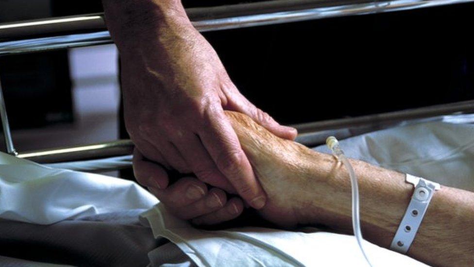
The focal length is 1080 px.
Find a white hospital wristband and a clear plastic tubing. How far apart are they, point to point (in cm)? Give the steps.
White hospital wristband: pixel (413, 212), depth ≈ 88.5 cm
Clear plastic tubing: pixel (355, 190), depth ≈ 86.5 cm
Offset in the image plane ≈ 5.3 cm
Depth offset = 88.5 - 86.5 = 2.0 cm
Total distance = √(offset in the image plane² + depth offset²) = √(5.3² + 2.0²) = 5.7 cm
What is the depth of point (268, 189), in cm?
88.4
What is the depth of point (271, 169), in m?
0.881
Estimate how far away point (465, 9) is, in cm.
120.4
